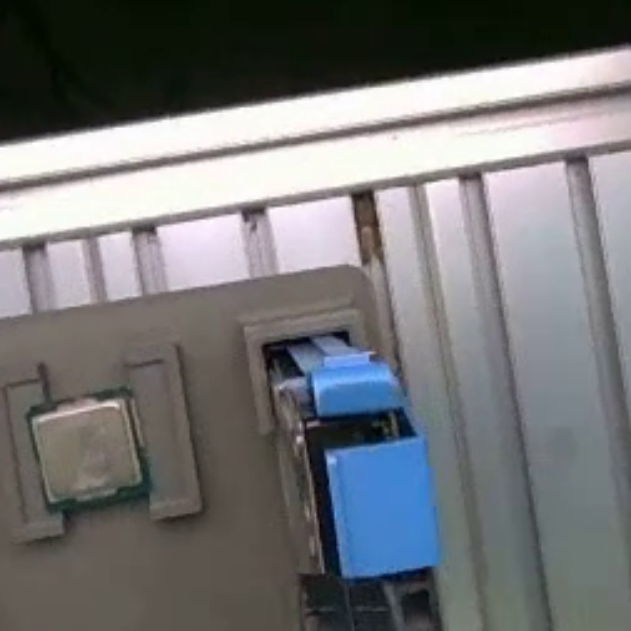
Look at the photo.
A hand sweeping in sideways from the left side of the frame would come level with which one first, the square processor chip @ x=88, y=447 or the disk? The square processor chip.
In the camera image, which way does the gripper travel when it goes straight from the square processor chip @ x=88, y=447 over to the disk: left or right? Right.
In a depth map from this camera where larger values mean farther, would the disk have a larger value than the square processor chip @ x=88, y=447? No.
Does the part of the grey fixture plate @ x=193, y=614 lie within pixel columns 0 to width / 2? Yes.
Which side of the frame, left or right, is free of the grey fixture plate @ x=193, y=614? Right.
